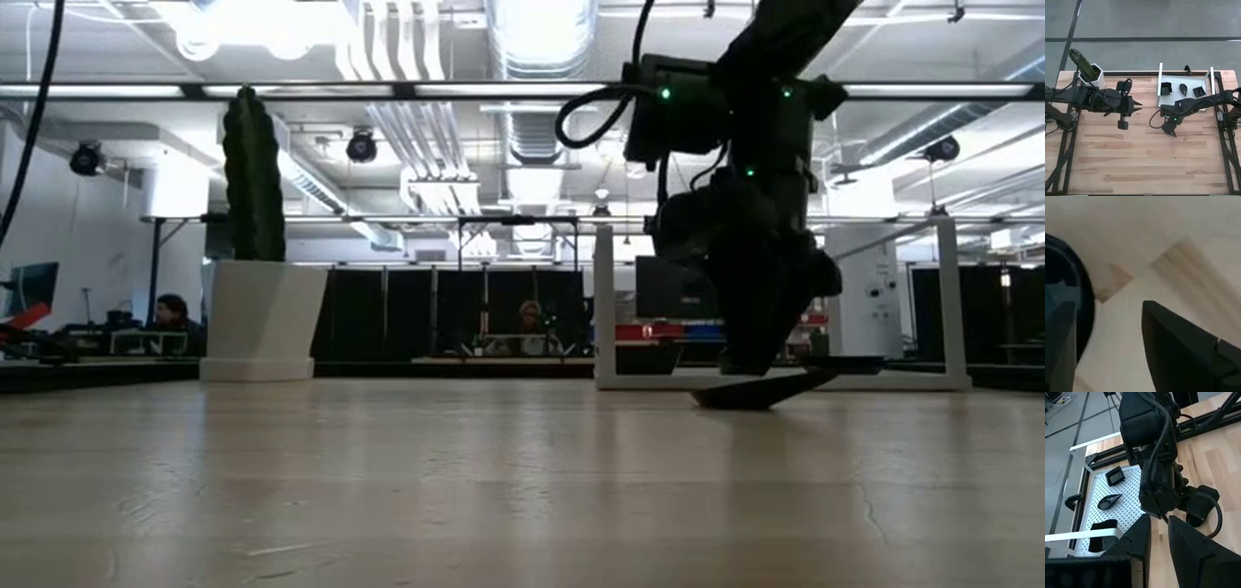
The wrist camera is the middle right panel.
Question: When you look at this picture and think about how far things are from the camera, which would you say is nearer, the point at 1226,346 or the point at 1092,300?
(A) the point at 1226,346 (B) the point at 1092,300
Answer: A

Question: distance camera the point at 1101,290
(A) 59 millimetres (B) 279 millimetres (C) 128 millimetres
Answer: C

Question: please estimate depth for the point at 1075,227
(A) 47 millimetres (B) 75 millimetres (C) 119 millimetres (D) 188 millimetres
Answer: C

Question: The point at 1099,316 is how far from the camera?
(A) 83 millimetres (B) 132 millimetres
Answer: B

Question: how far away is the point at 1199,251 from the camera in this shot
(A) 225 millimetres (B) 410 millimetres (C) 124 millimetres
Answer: C

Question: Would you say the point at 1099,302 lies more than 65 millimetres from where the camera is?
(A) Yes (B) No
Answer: A

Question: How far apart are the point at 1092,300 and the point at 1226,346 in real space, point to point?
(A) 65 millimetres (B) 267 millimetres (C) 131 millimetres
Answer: A

